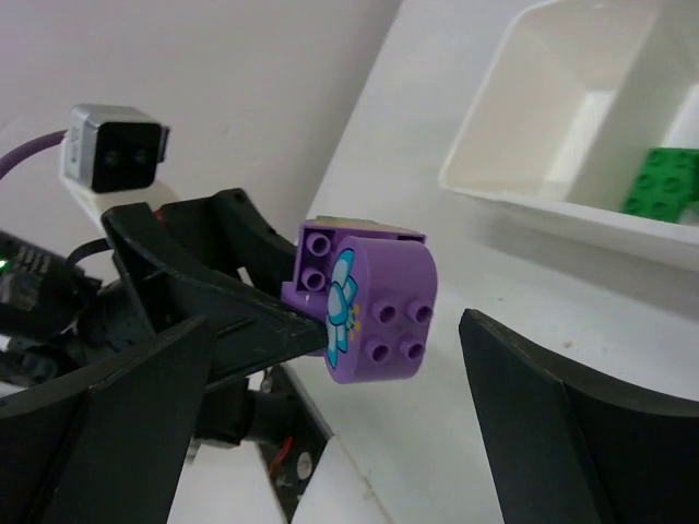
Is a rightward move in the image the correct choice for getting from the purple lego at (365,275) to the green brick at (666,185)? yes
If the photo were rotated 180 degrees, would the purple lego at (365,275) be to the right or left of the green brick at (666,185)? right
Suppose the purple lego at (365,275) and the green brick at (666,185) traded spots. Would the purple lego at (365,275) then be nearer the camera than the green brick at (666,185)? no
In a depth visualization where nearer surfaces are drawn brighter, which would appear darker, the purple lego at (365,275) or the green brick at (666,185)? the green brick
